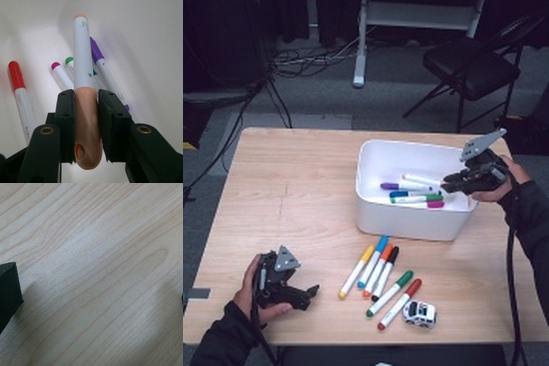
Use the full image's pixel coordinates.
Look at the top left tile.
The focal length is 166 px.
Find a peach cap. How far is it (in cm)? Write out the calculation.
Pixel: (87, 116)
Endpoints: (88, 88), (88, 169)
Span in pixels = 169 − 88 = 81 px
Physical span ≈ 4.7 cm
Depth = focal length × physical span / span in pixels = 166 × 4.7 / 81 = 9.6 cm
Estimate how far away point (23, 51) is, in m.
0.266
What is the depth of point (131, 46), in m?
0.213
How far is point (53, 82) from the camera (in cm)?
25.4
